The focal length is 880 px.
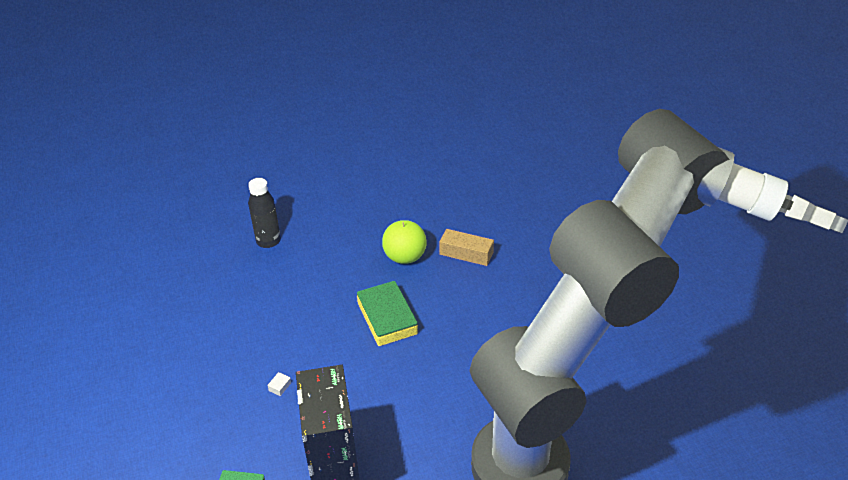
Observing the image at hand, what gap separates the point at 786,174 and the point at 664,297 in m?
0.814

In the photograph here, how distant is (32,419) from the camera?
1.300m

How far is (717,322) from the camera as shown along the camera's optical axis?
1.409 meters

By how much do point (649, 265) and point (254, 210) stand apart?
77.3 cm

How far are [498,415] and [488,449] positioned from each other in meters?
0.137

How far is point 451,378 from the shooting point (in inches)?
52.68

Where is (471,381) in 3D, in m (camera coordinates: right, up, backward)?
(0.072, -0.215, -1.333)

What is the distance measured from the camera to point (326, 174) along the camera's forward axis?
67.65 inches

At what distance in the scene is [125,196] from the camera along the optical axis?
1.683m

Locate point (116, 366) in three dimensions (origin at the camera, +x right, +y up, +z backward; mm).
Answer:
(-480, -197, -1371)

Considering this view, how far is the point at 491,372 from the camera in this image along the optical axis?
107.8 cm

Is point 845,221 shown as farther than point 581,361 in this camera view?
Yes

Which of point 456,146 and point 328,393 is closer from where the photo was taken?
point 328,393

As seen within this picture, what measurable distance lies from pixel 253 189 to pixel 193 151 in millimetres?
362

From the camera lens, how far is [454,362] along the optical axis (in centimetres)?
136.1

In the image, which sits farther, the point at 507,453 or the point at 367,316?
the point at 367,316

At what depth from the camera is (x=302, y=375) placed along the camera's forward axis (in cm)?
114.5
